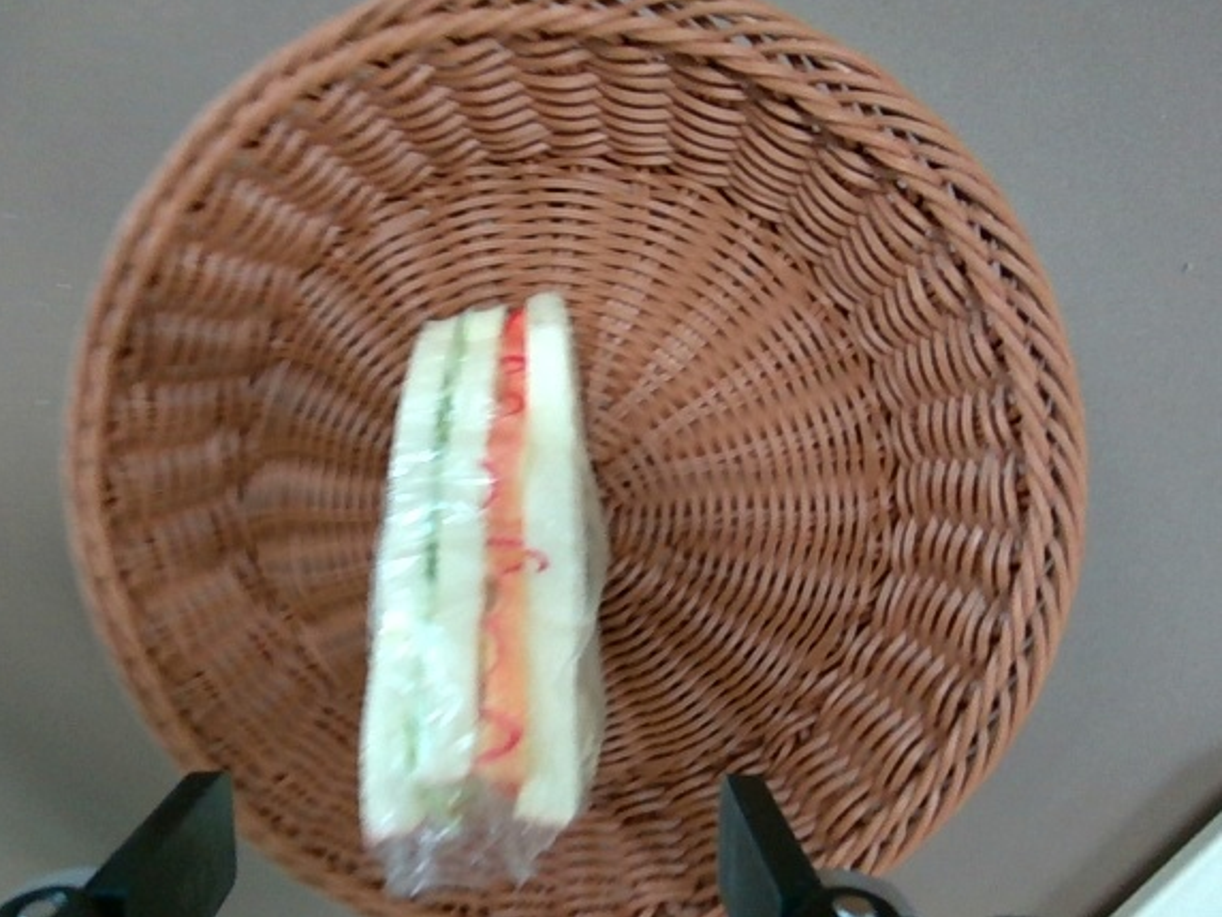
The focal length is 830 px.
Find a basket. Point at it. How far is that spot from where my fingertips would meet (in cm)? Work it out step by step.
Where the fingertips would meet: pixel (482, 785), depth: about 16.3 cm
Basket: pixel (829, 392), depth: about 25.8 cm
Forward = object depth - fingertip depth = 25.8 - 16.3 = 9.5 cm
Right of the fingertips: about 10.1 cm
Down from the fingertips: about -9.2 cm
Straight-line distance = sqrt(forward^2 + right^2 + down^2) = sqrt(9.5^2 + 10.1^2 + (-9.2)^2) = 16.6 cm
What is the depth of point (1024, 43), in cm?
24.5
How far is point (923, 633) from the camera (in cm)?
25.3
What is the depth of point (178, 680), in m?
0.274
